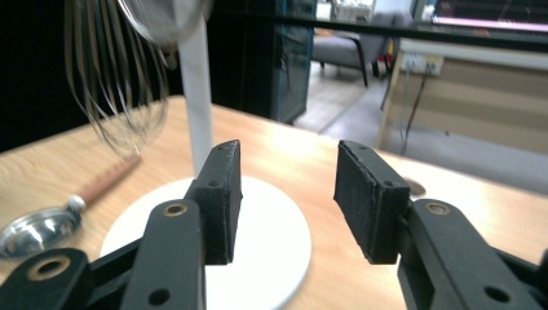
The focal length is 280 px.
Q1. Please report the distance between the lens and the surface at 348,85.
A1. 321.0 centimeters

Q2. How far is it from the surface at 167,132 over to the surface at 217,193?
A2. 48.5 centimeters

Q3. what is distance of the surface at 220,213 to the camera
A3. 7.4 centimeters

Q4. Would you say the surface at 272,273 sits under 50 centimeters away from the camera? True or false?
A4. true

